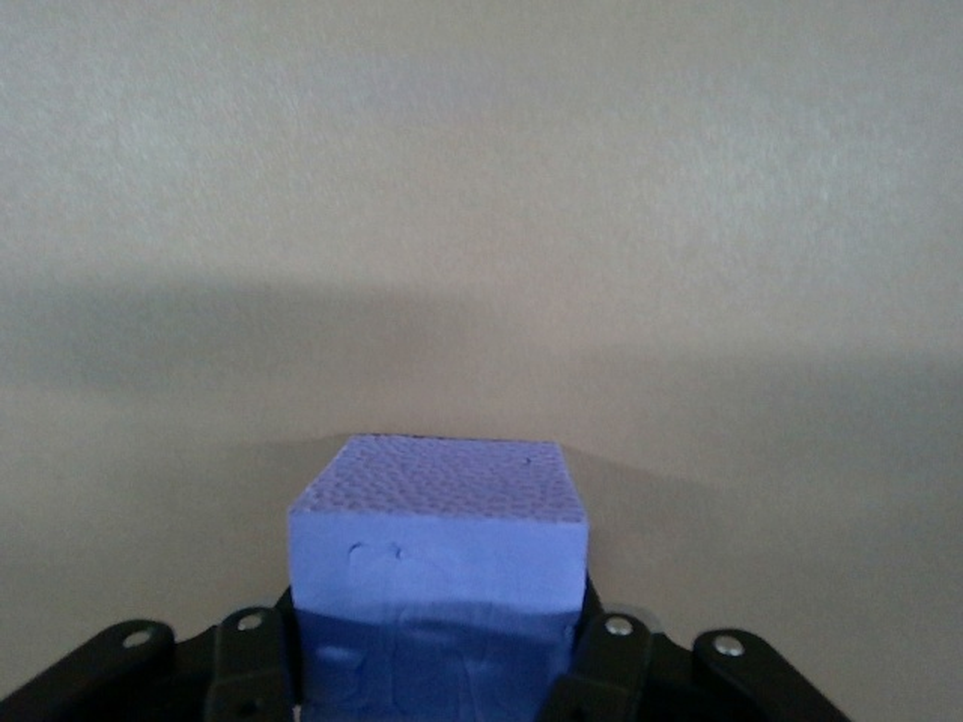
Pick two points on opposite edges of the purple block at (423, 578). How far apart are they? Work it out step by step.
Physical size ≈ 5.7 cm
Opposite edges: (291, 576), (584, 582)
Size in the image = √((584 - 291)² + (582 - 576)²) = 293 px
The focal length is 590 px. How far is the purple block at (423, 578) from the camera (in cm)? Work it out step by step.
Depth = focal length · physical size / size in the image = 590 · 5.7 / 293 = 11.5 cm
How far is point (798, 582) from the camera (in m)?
0.166
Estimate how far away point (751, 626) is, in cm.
16.9
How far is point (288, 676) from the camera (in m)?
0.092
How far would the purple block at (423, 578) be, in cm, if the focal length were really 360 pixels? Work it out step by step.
Depth = focal length · physical size / size in the image = 360 · 5.7 / 293 = 7.0 cm
